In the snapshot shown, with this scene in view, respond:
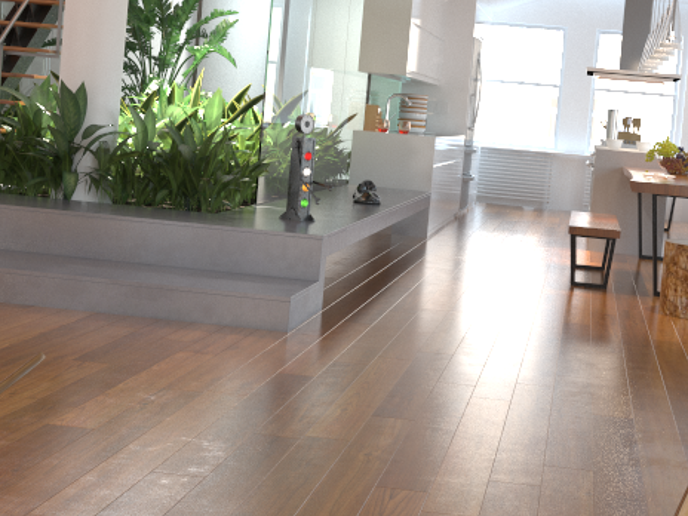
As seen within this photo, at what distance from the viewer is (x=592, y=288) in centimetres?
810

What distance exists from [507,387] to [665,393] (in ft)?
2.06

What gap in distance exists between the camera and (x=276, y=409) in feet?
14.1

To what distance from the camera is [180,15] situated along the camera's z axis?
1015 cm

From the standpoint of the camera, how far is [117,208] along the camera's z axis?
686 centimetres

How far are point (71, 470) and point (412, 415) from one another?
1263mm

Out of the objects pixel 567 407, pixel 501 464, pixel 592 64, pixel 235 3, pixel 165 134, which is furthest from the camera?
pixel 592 64

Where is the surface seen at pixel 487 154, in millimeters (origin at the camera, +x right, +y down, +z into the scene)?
(1684, -1211, 15369)

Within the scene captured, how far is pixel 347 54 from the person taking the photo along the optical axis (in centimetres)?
1008

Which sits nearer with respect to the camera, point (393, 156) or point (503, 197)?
point (393, 156)

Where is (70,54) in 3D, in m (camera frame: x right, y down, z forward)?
(-1.46, -1.09, 7.10)

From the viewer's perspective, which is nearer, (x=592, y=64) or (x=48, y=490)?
(x=48, y=490)

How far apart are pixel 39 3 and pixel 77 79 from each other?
1.84 m

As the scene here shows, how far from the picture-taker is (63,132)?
23.4 feet

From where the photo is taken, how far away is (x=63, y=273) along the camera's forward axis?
5.92 metres

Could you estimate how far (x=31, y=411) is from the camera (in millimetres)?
4070

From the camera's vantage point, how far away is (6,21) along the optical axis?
852 cm

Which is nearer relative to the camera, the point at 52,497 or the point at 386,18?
the point at 52,497

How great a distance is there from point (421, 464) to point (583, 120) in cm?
1196

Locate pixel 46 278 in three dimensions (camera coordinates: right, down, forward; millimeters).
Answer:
(-1298, 82, 5921)

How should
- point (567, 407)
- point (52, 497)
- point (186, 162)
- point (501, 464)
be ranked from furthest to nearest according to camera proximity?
point (186, 162) > point (567, 407) > point (501, 464) > point (52, 497)

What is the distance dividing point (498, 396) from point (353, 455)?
107cm

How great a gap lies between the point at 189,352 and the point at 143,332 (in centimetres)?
41
